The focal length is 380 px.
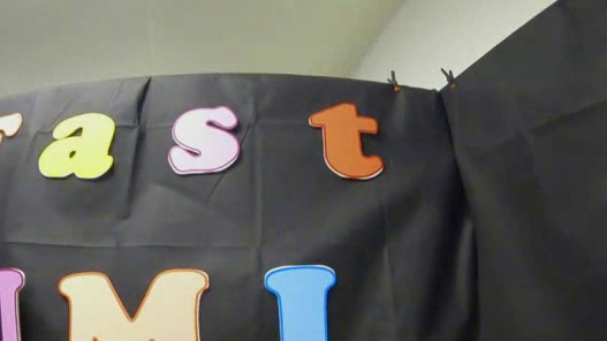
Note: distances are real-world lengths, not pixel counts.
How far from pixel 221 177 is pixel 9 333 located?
76.6 centimetres

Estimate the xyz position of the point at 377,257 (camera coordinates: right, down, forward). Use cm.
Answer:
(19.6, 24.8, 92.5)

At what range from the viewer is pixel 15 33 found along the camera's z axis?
2183 mm

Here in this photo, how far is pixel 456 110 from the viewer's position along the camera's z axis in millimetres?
1204

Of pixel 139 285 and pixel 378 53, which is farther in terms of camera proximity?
pixel 378 53

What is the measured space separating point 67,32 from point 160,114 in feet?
7.11

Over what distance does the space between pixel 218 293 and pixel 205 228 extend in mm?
198

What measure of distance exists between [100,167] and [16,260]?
399mm

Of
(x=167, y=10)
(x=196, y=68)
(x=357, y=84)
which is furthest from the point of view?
(x=196, y=68)

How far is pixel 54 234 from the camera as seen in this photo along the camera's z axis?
0.82 metres

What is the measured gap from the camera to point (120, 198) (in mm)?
941

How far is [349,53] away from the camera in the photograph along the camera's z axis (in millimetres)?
3044

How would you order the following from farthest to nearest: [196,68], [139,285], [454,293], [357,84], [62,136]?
[196,68], [357,84], [62,136], [454,293], [139,285]

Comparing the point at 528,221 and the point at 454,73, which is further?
the point at 454,73

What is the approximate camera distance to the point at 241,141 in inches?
44.04

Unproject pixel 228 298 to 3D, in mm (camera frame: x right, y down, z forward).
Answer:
(-175, 339, 805)

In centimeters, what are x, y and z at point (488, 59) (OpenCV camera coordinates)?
(60.6, -45.7, 106.5)

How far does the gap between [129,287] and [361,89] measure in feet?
3.45

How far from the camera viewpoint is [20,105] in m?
1.11

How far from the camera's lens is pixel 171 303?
77.3 cm

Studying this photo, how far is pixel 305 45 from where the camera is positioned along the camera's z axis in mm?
2958

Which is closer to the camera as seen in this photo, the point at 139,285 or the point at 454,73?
the point at 139,285

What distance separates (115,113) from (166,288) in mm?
718
